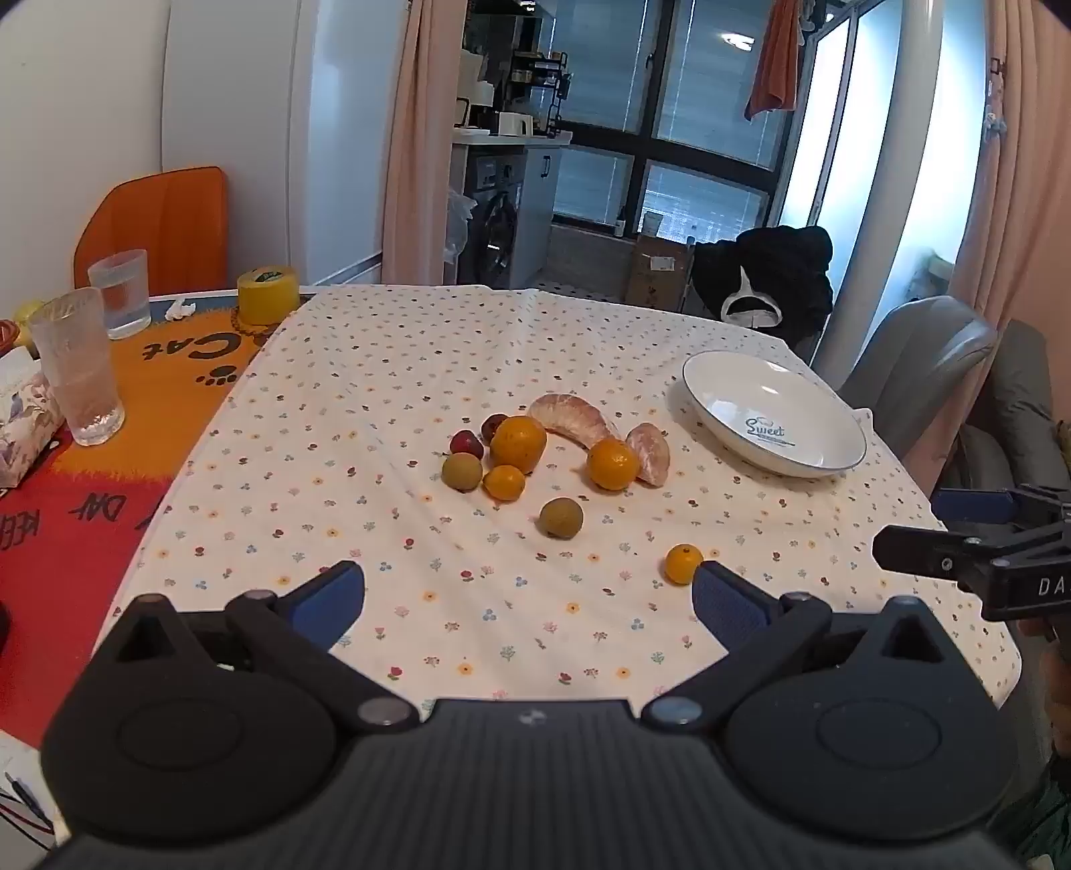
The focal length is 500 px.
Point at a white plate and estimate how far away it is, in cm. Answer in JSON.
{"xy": [786, 424], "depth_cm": 48.7}
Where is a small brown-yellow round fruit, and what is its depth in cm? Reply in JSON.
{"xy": [559, 518], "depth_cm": 31.7}
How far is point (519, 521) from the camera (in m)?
0.332
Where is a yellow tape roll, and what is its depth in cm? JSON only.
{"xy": [269, 294], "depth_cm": 50.6}
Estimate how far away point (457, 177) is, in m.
1.547
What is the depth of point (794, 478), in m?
0.412
